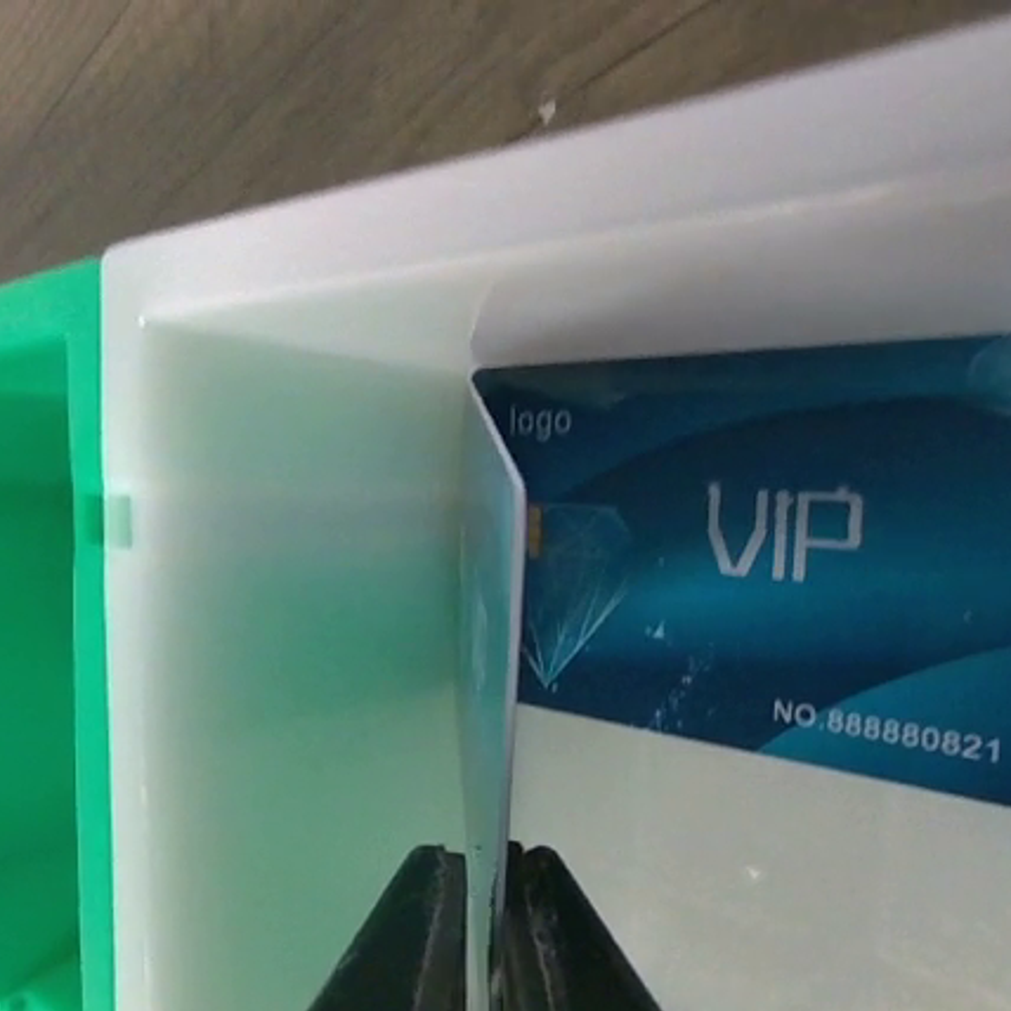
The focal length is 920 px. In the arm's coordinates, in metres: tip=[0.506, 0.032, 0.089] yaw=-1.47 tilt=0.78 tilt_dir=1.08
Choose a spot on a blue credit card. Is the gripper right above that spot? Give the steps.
Blue credit card: at (827, 556)
Going straight down, the gripper lands at: (751, 771)
Gap right in the picture: about 0.020 m
Gap up in the picture: about 0.035 m
Picture right, in the arm's axes = (cos(yaw), sin(yaw)) = (cos(-1.47), sin(-1.47)) = (0.101, -0.995)
Picture up, in the arm's axes = (-sin(yaw), cos(yaw)) = (0.995, 0.101)
Move = gap right * picture right + gap up * picture up = 0.020 * (0.101, -0.995) + 0.035 * (0.995, 0.101) = (0.037, -0.016) m
Target = tip + move = (0.506, 0.032) + (0.037, -0.016) = (0.543, 0.016) m
Distance to move = sqrt(0.037^2 + (-0.016)^2) = 0.040 m
Lined up (within 0.02 m)? 0.040 >= 0.02, so no
